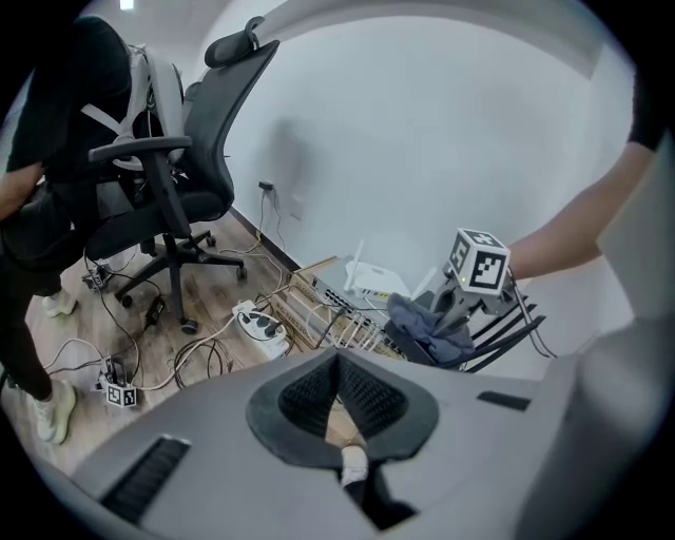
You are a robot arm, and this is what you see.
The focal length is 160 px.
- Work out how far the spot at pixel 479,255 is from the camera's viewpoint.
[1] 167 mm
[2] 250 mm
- [1] 167 mm
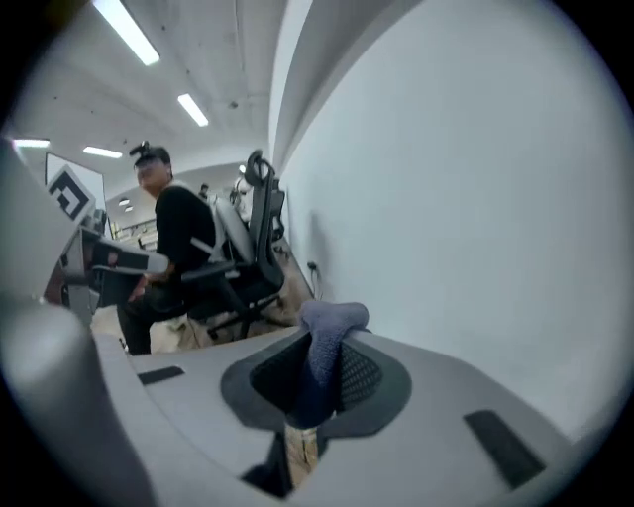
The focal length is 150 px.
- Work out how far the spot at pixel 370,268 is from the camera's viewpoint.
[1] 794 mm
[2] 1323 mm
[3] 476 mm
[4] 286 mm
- [3] 476 mm
